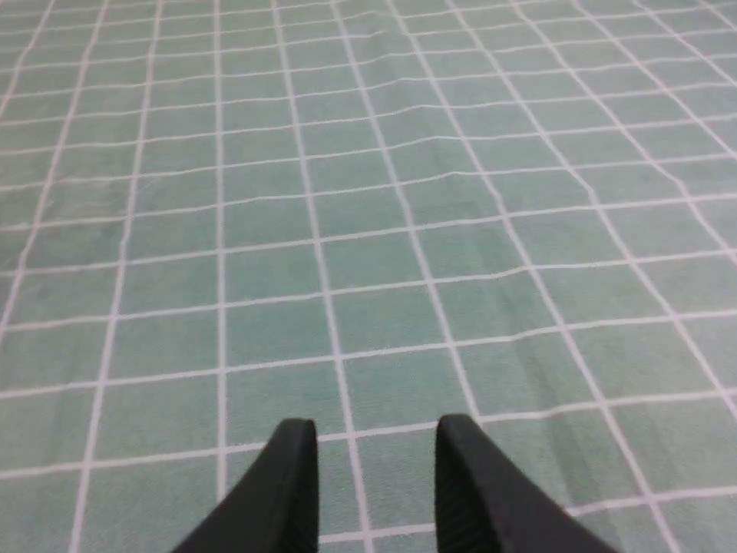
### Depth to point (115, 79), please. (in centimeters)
48.5 cm

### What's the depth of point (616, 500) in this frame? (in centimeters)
23.9 cm

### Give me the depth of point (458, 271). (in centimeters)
32.7 cm

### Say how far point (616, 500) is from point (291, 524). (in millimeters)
184 mm

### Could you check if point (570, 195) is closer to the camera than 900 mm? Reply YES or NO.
YES

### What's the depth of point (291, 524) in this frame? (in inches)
3.4 in

